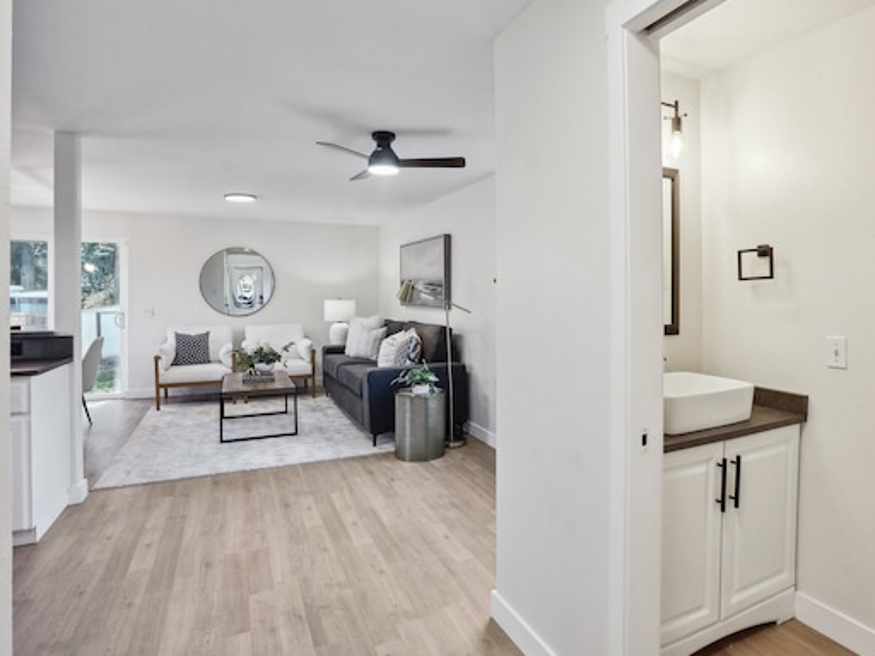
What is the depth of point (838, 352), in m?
2.004
